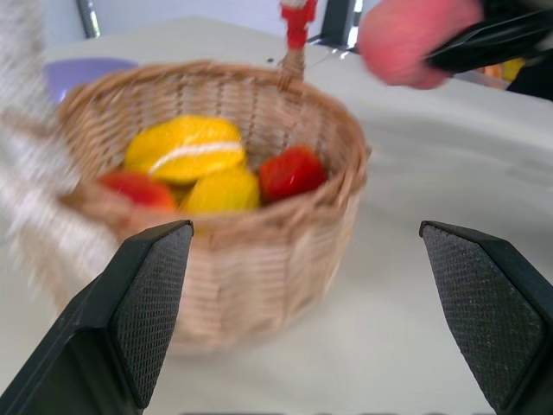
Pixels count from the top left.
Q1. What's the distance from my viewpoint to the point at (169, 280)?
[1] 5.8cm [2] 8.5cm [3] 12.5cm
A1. [2] 8.5cm

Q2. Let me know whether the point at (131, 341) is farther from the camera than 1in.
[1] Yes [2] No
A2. [1] Yes

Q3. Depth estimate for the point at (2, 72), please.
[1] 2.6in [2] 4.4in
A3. [2] 4.4in

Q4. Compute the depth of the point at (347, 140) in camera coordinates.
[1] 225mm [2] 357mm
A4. [1] 225mm

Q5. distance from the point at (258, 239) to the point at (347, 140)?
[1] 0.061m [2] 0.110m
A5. [2] 0.110m

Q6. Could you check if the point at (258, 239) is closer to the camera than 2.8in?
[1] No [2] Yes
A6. [1] No

